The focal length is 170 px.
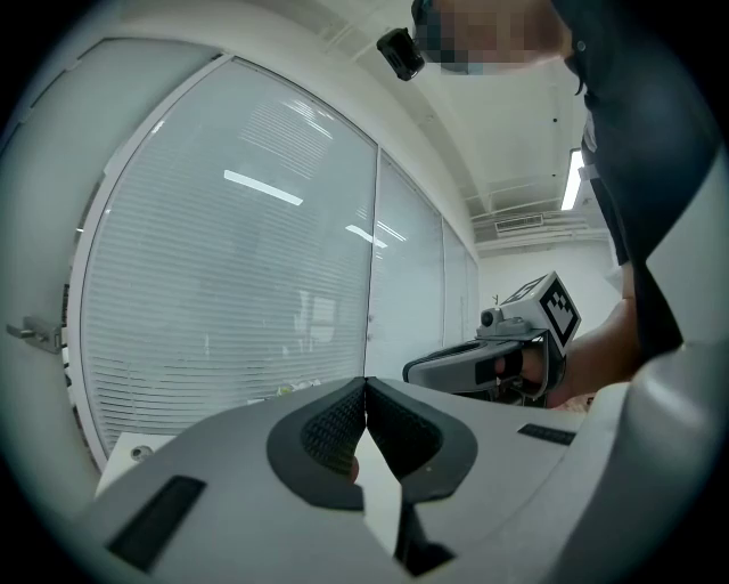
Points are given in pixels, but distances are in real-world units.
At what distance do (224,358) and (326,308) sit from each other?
408 mm

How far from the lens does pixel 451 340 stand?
1.66 metres

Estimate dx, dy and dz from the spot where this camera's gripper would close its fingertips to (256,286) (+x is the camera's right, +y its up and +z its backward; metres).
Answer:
(-0.366, 0.075, -0.404)

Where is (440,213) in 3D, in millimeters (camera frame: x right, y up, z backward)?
(803, 852, -1665)

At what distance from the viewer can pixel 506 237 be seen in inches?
97.77

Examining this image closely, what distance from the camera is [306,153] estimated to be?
634 mm

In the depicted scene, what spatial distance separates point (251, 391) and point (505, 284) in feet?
11.90

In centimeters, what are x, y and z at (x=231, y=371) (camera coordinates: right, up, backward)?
(-42.1, -24.6, -43.6)

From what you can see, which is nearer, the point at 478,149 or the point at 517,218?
the point at 478,149

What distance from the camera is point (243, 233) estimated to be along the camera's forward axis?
48.0cm

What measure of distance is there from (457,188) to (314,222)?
2.80 m

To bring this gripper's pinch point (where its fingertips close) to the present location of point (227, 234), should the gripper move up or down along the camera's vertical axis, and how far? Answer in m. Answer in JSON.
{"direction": "up", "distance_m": 0.240}

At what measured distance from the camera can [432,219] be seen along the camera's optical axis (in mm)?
1496

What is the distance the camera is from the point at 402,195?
1157 mm

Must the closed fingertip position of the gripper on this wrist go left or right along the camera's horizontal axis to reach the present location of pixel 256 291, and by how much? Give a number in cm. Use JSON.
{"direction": "left", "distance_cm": 36.6}

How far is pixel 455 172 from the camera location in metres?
2.14

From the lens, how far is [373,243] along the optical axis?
89.9cm

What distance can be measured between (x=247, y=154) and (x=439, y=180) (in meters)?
2.04

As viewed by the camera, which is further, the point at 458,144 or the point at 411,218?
the point at 458,144

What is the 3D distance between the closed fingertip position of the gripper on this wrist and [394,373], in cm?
96.9

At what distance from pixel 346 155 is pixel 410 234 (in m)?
0.66

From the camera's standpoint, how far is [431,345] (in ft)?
4.33

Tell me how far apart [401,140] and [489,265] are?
2785 millimetres

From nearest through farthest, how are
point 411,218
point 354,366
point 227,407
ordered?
point 227,407 → point 354,366 → point 411,218

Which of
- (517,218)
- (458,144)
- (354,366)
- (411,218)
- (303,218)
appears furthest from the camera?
(517,218)

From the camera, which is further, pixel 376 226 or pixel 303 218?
pixel 376 226

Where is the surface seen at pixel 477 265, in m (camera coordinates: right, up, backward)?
(2.133, 0.533, -2.906)
